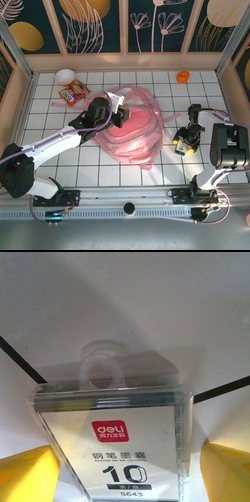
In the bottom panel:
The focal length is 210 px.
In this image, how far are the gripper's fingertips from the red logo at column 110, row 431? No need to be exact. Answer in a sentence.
The straight-line distance between the gripper tips and the red logo at column 110, row 431 is 26 mm.
